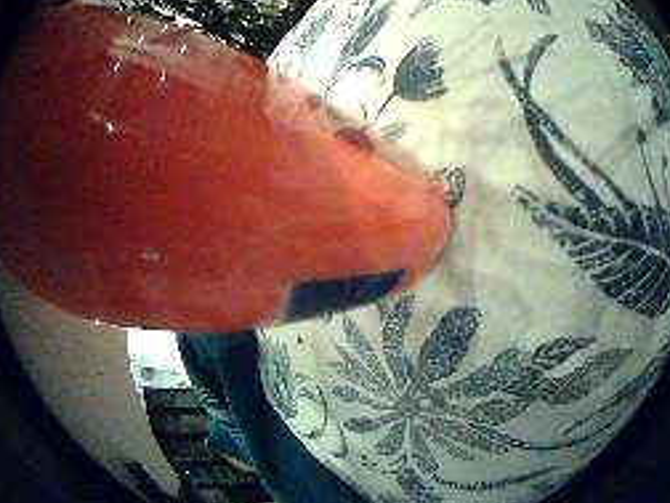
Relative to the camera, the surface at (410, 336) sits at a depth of 3.0 inches.
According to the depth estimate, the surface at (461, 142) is 2.2 inches from the camera.
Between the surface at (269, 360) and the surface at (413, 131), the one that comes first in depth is the surface at (413, 131).
